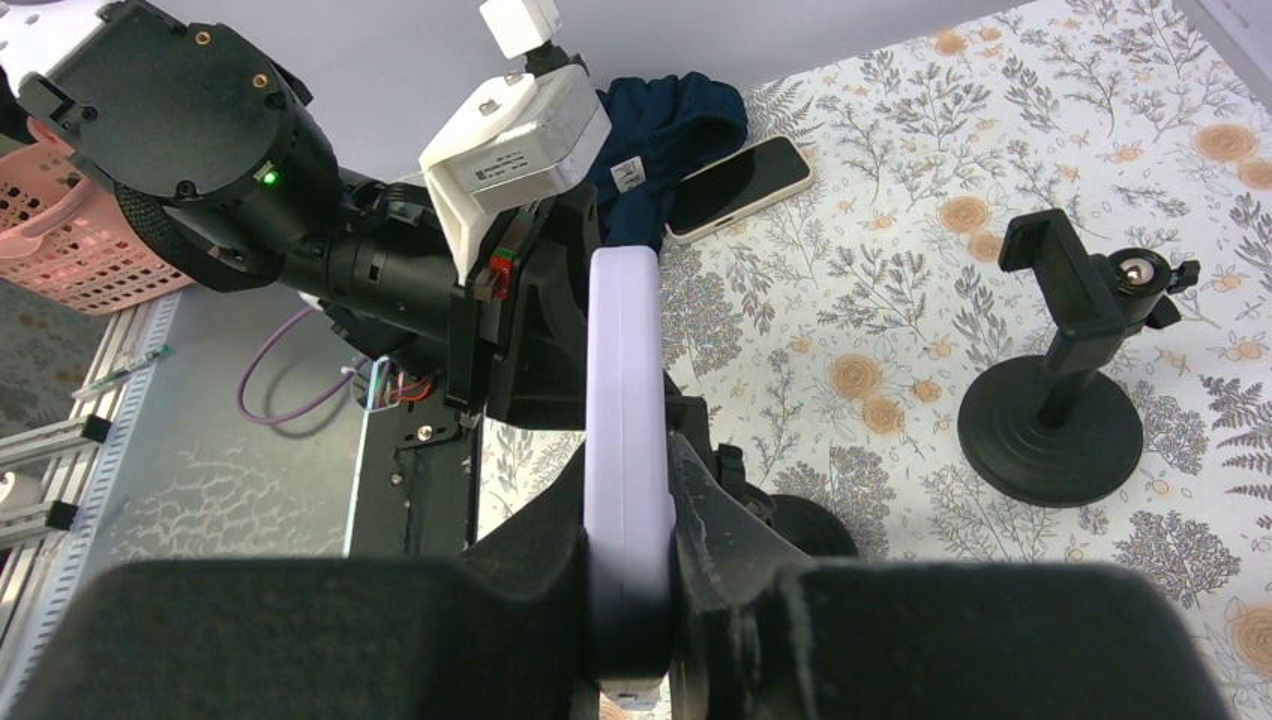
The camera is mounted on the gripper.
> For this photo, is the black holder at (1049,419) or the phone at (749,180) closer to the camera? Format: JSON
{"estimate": "black holder"}
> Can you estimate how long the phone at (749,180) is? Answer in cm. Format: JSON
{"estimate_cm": 14.3}
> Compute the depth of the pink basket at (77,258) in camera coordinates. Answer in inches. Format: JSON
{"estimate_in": 31.2}
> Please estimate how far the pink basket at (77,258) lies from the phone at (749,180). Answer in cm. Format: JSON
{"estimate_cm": 81.9}
